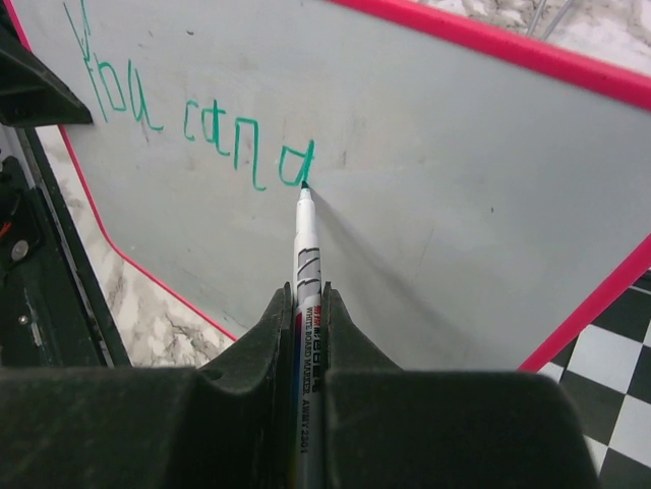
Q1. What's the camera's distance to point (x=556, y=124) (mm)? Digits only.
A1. 111

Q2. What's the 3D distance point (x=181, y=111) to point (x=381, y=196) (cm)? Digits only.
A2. 11.9

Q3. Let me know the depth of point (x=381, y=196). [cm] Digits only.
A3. 16.2

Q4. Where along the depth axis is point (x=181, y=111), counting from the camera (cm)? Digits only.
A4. 20.7

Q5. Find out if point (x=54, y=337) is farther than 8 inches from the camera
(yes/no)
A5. yes

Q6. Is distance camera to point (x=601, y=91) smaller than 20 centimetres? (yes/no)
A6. yes

